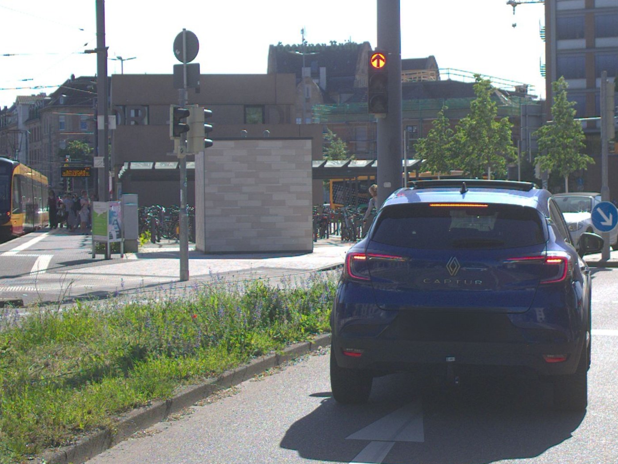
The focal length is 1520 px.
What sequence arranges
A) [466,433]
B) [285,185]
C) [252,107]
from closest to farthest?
[466,433] → [285,185] → [252,107]

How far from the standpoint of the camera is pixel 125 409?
376 inches

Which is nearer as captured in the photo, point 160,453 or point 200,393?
point 160,453

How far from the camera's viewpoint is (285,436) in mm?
9544

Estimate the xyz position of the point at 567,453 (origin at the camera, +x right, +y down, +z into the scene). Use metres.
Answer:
(1.65, 1.41, 9.72)

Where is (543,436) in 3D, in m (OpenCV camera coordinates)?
(1.51, 1.30, 9.79)

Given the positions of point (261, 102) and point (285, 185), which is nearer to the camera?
point (285, 185)

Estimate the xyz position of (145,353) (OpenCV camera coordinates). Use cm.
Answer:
(-127, 94, 1195)

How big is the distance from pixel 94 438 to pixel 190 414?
1567 mm

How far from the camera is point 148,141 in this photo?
66.1 metres

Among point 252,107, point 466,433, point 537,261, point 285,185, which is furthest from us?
point 252,107

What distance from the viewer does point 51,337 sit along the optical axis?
13035mm

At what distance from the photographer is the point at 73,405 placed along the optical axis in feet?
31.2

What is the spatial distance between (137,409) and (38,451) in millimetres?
1535

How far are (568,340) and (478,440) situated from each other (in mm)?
1031

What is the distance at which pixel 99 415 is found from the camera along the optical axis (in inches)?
357

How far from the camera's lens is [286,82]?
75.9 metres

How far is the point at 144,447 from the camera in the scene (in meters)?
9.10

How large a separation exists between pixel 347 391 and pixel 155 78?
215 ft

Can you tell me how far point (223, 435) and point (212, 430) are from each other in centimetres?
17

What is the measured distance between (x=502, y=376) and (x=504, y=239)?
0.90 metres

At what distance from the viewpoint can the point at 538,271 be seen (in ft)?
33.1

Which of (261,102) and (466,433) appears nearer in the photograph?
(466,433)
